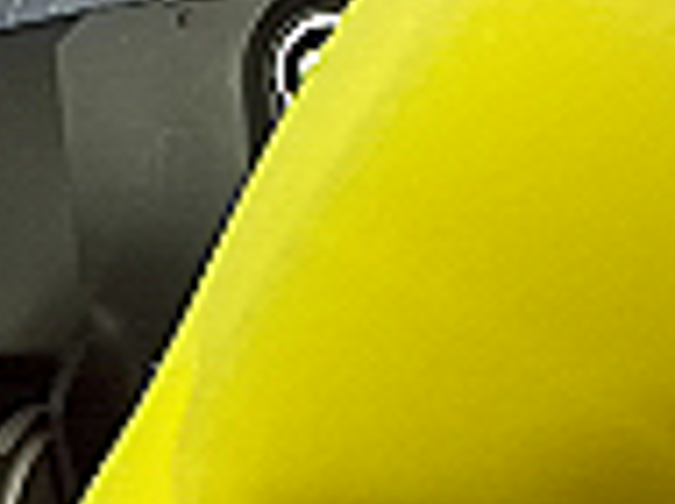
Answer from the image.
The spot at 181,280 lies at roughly 36.6 cm from the camera.
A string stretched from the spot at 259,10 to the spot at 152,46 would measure 6.8 cm.
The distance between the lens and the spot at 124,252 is 37.2 cm.
